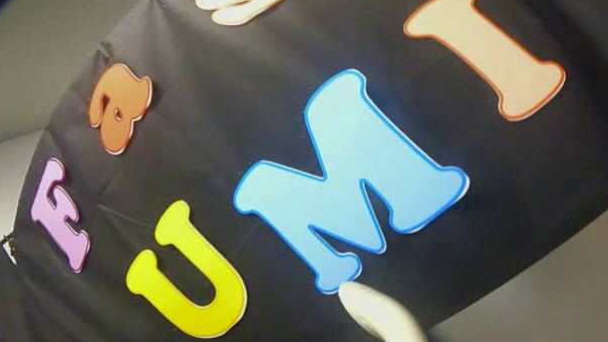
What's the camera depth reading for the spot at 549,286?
Around 19.9 cm.
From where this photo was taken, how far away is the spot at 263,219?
Around 61.9 cm.
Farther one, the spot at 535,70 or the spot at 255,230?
The spot at 255,230.
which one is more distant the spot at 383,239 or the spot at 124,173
The spot at 124,173.
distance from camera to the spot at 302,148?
Around 58.9 cm.
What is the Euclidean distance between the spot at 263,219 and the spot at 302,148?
Around 16.8 cm.
